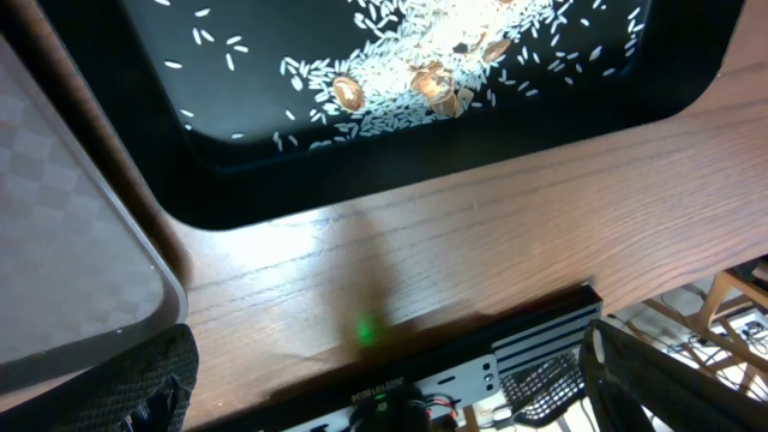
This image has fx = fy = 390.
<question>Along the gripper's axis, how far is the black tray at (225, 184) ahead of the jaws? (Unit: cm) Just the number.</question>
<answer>11.5</answer>
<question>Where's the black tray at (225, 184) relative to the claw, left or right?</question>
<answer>left</answer>
